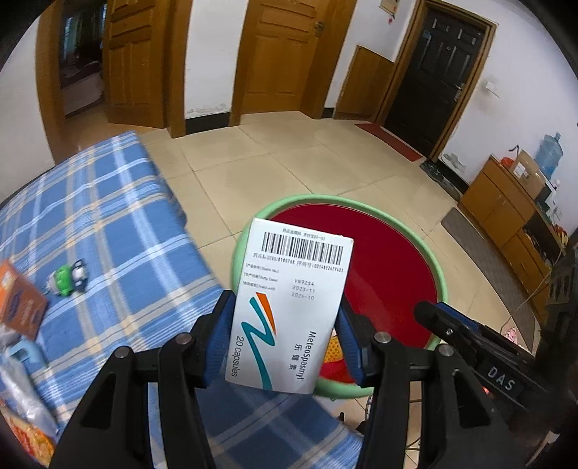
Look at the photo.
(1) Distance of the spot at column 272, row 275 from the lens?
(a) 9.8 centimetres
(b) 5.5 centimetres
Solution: a
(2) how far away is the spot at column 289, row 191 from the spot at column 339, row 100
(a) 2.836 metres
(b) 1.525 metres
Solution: b
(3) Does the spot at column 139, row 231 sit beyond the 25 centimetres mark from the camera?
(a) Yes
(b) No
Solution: b
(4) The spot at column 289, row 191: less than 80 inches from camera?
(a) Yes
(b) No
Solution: a
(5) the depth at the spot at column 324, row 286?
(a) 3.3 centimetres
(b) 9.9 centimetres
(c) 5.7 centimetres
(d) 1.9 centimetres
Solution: b
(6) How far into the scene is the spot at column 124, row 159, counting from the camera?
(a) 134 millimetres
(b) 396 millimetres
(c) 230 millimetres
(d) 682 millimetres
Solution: c
